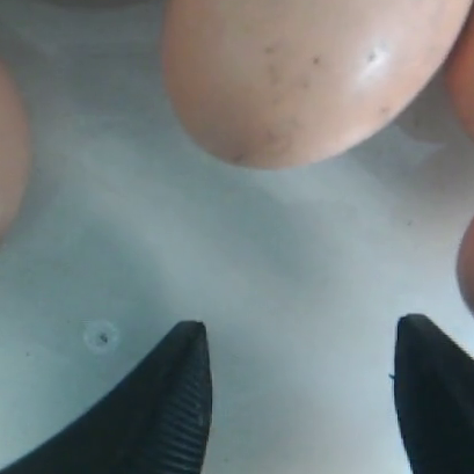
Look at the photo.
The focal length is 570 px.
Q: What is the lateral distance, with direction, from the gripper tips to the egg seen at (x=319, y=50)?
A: Right 0.2 cm.
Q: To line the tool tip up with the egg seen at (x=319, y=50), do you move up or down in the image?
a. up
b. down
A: a
